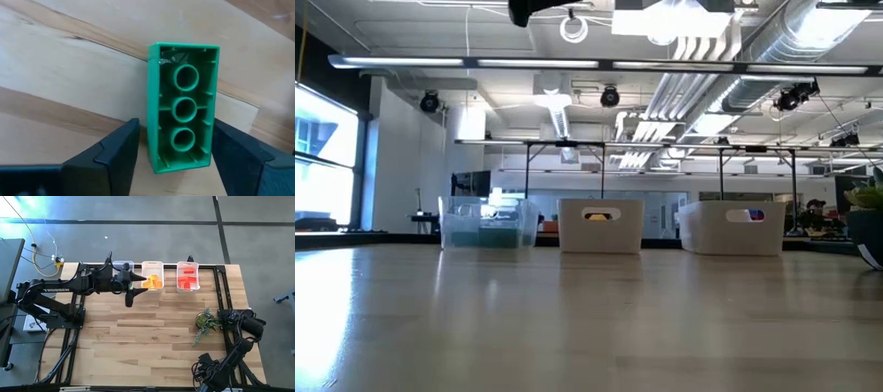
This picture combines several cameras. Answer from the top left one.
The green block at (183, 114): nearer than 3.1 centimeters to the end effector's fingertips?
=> Yep.
